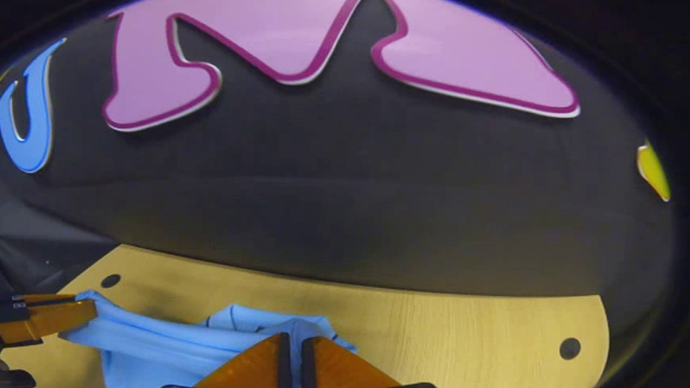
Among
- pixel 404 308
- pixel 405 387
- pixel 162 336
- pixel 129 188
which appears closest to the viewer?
pixel 405 387

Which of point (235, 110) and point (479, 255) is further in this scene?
point (479, 255)

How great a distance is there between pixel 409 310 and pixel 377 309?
0.047 m

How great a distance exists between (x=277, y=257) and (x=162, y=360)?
0.210 m

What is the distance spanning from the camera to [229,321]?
0.276m

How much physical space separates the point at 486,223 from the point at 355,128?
0.154 meters

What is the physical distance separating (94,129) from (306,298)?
15.02 inches

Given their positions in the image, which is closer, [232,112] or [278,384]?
[278,384]

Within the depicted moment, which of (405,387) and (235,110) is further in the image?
(235,110)

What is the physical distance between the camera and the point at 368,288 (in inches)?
14.10

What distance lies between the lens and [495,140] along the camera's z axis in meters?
0.160

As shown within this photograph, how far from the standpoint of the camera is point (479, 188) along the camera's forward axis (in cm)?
19.0

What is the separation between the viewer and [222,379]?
0.210ft

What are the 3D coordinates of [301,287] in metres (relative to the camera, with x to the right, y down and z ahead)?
(-0.063, 0.163, 0.362)

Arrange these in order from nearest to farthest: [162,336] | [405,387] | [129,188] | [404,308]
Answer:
[405,387], [162,336], [129,188], [404,308]

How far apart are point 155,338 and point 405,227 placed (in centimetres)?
25.6

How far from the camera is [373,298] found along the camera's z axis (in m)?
0.338

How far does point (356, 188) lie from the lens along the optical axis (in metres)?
0.210

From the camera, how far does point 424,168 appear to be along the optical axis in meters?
0.187

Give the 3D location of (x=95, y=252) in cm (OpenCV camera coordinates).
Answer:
(-60.9, 13.5, 38.4)

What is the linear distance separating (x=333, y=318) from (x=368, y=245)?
5.40 inches

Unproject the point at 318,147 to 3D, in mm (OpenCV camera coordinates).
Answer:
(-18, -40, 186)

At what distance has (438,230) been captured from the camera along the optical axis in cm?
23.1
